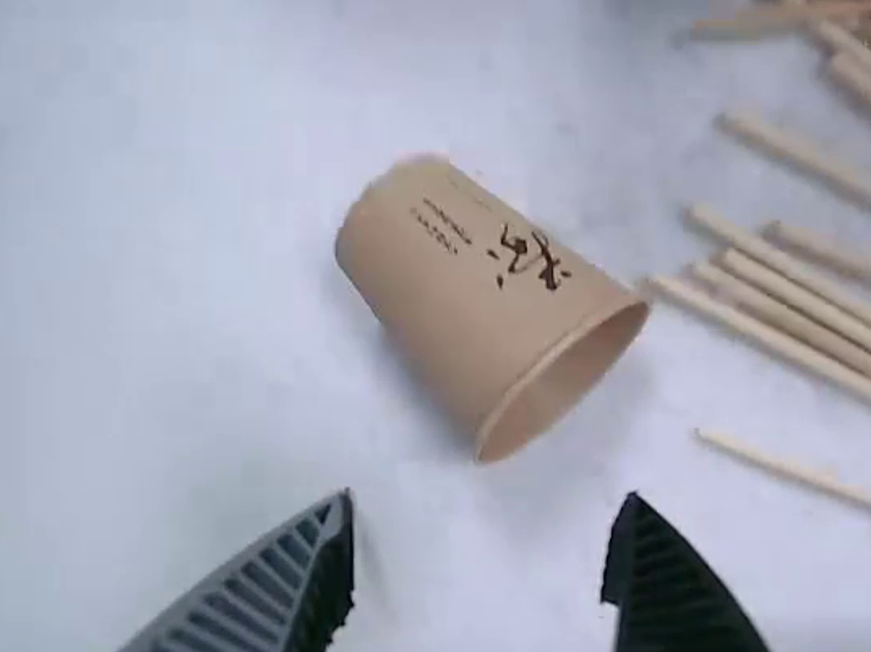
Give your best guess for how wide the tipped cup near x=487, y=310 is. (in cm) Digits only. 6.1
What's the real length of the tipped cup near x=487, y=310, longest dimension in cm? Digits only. 10.4
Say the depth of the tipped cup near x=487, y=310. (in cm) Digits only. 21.0
